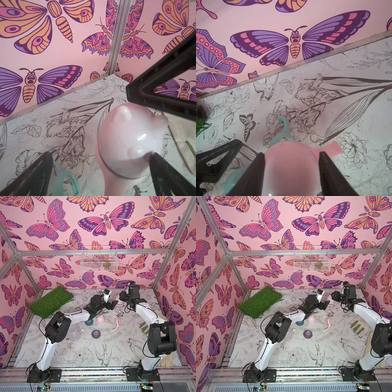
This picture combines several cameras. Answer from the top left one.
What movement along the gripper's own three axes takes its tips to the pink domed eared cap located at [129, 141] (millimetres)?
25 right, 11 up, 7 forward

